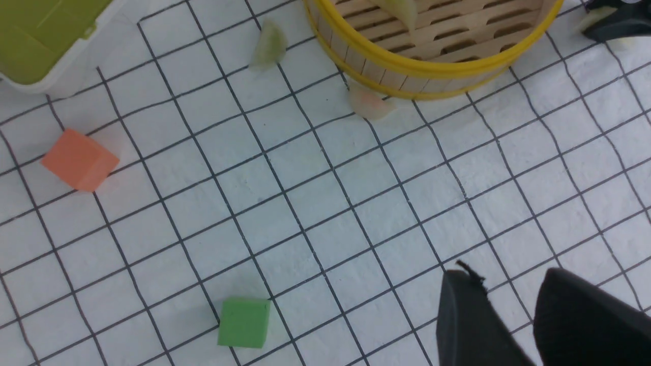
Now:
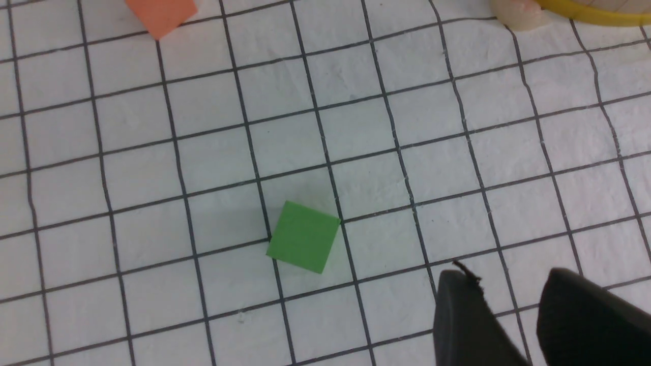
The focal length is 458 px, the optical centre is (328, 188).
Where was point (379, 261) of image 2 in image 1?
[306, 321]
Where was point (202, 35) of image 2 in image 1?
[130, 177]
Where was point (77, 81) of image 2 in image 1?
[38, 239]
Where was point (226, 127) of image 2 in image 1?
[165, 247]
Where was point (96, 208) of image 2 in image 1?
[81, 334]
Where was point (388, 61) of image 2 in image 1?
[281, 164]
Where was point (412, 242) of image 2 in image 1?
[328, 301]
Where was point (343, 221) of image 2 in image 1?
[273, 297]
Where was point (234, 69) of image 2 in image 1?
[161, 200]
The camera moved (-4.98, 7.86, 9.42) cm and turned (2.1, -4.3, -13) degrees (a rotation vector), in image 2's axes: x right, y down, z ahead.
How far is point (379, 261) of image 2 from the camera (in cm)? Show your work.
Match in image 1: (306, 321)
Lens distortion: small
Corrected for the turn = (306, 321) rotated by (-2.1, 4.3, 13) degrees = (309, 334)
Shift in y = 334 - 261 = 73 px
Pixels from centre = 334 - 188 = 146 px
Depth = (focal length * move down - pixels from centre * move ahead) / shift = (458 * 7.86 - 146 * 9.42) / 73 = (3599.88 - 1375.32) / 73 = 2224.56 / 73 = 30.5 cm
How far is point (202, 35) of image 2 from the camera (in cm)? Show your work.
Match in image 1: (130, 177)
Lens distortion: small
Corrected for the turn = (130, 177) rotated by (-2.1, 4.3, 13) degrees = (175, 155)
Shift in y = 155 - 35 = 120 px
Pixels from centre = 155 - 188 = -33 px
Depth = (focal length * move down - pixels from centre * move ahead) / shift = (458 * 7.86 - (-33) * 9.42) / 120 = (3599.88 - (-310.86)) / 120 = 3910.74 / 120 = 32.6 cm
